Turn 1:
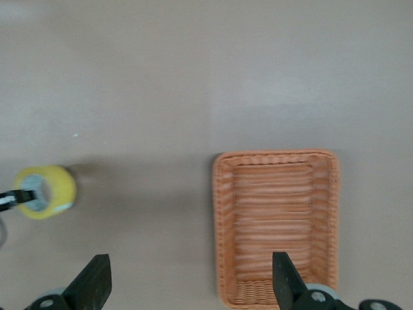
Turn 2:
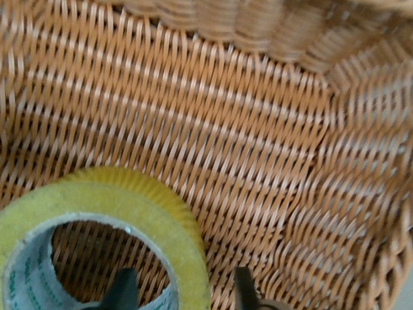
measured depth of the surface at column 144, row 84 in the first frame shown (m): 0.60
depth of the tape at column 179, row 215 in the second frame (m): 0.16
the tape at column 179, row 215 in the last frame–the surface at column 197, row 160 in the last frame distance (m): 0.04
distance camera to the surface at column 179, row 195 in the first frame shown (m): 0.62
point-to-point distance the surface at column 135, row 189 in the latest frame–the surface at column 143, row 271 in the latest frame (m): 0.07
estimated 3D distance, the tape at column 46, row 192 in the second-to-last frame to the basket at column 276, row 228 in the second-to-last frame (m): 0.50
